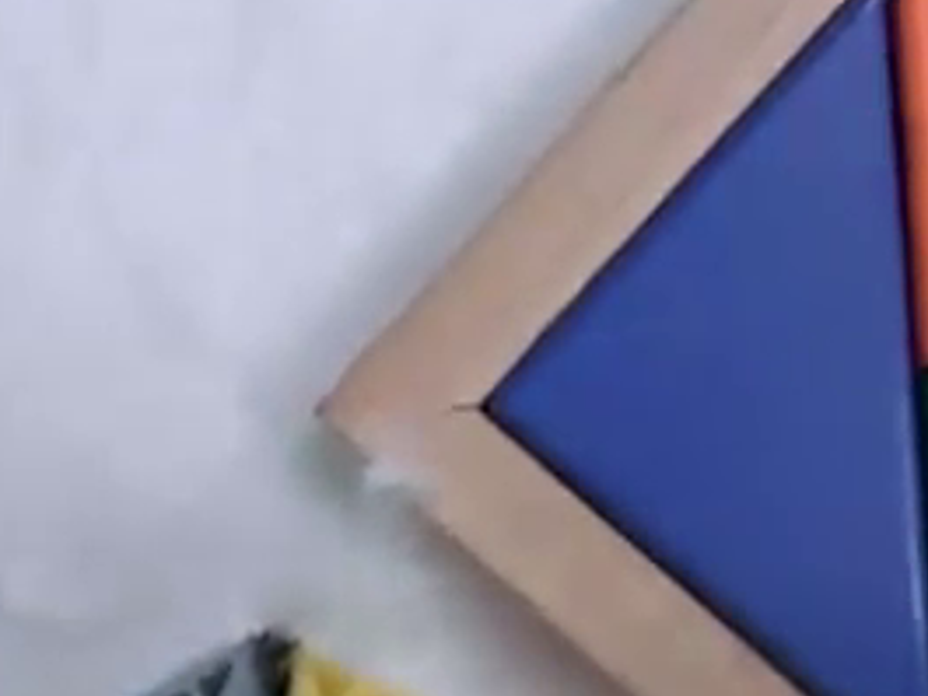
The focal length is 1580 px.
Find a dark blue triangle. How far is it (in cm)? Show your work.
Pixel: (747, 400)
Endpoints: (496, 420), (915, 387)
Size in pixels = √((915 - 496)² + (420 - 387)²) = 420 px
Physical size ≈ 3.6 cm
Depth = focal length × physical size / size in pixels = 1580 × 3.6 / 420 = 13.5 cm
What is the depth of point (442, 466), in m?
0.135
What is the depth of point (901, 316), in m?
0.134
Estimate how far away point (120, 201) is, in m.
0.141
